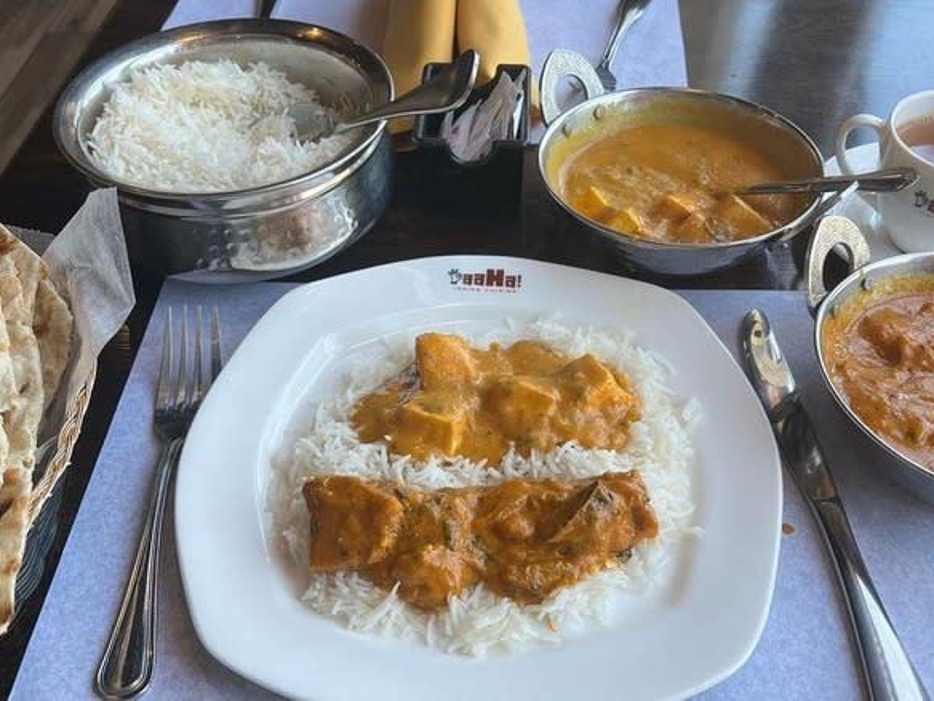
Operator: Which of point (235, 460) and point (491, 106) is the camera farther from?
A. point (491, 106)
B. point (235, 460)
Robot: A
Operator: From where the camera sits, does the serving spoon in rice @ (403, 106) lie nearer than point (662, 13)?
A. No
B. Yes
Robot: B
Operator: the camera and point (851, 495) less than 300 millimeters apart?
A. Yes
B. No
Robot: B
Operator: distance the serving spoon in rice @ (403, 106) and point (235, 460)
A. 221 millimeters
B. 131 millimeters
Robot: A
